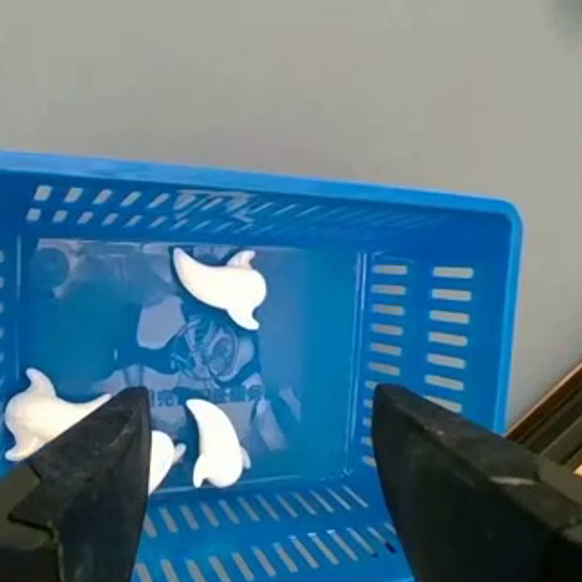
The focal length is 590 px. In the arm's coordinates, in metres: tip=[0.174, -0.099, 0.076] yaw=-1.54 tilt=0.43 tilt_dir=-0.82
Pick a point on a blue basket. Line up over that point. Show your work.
Blue basket: at (445, 309)
Spot straight below the gripper: (149, 357)
Offset right in the image ~ 0.091 m
Offset up in the image ~ 0.015 m
Image right, in the arm's axes = (cos(yaw), sin(yaw)) = (cos(-1.54), sin(-1.54)) = (0.031, -1.000)
Image up, in the arm's axes = (-sin(yaw), cos(yaw)) = (1.000, 0.031)
Move = offset right * image right + offset up * image up = 0.091 * (0.031, -1.000) + 0.015 * (1.000, 0.031) = (0.018, -0.091) m
Goal = tip + move = (0.174, -0.099) + (0.018, -0.091) = (0.192, -0.190) m
Distance to move = sqrt(0.018**2 + (-0.091)**2) = 0.093 m
Lined up before moving (within 0.02 m)? 0.093 >= 0.02, so no
